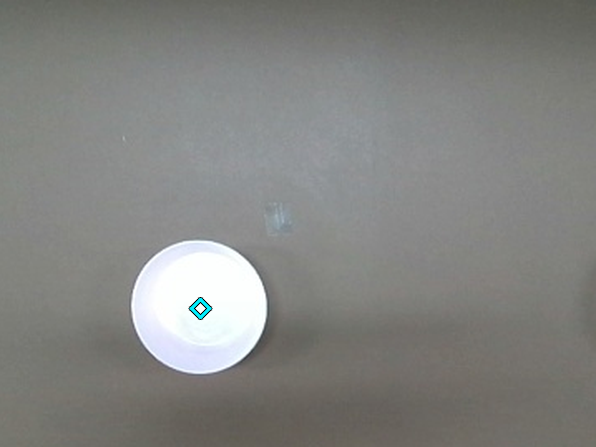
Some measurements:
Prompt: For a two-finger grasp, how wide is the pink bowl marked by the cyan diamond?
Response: Around 4.9 inches.

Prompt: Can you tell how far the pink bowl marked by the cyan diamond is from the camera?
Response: Around 23.9 inches.

